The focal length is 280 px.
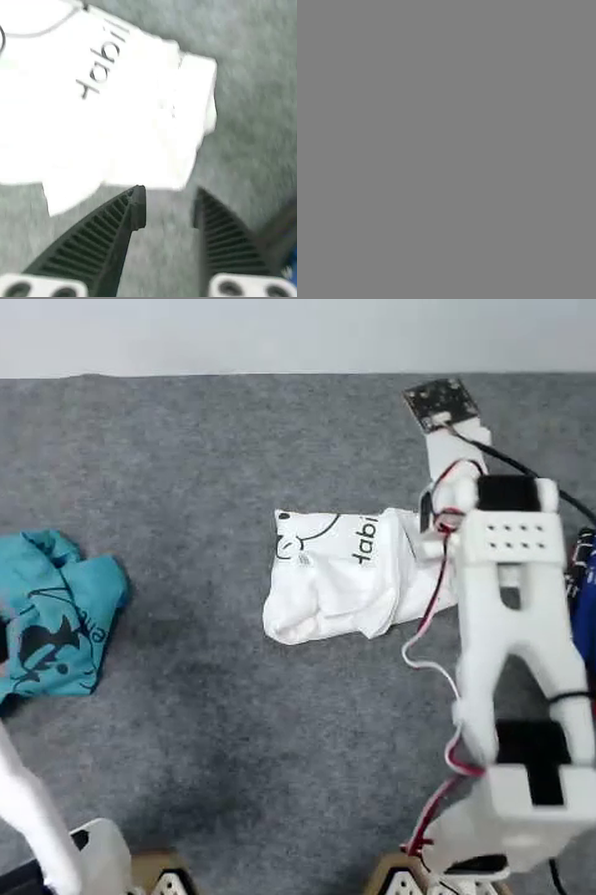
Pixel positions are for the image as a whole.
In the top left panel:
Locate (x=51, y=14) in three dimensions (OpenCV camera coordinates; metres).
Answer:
(-0.069, -0.096, 0.204)

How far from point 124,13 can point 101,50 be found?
3.6 centimetres

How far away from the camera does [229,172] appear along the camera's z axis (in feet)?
0.743

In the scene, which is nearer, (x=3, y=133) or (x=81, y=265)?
(x=81, y=265)

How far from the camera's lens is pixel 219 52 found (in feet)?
0.720

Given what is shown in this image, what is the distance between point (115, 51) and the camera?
8.10 inches

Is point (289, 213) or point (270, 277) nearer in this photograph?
point (270, 277)

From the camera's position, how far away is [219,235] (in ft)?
0.317

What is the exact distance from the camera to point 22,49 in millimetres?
205

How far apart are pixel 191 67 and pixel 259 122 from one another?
7.3 cm

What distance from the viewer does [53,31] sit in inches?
8.05

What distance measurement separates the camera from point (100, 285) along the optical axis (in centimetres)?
7.8

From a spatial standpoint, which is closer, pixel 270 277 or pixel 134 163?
pixel 270 277

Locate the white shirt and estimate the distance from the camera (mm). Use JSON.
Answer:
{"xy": [83, 105], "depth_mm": 209}

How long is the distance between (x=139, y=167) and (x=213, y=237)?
12.0 cm

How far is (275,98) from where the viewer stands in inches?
8.82

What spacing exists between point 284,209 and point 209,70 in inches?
5.13

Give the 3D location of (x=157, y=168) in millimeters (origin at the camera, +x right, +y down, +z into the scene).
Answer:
(7, 15, 211)
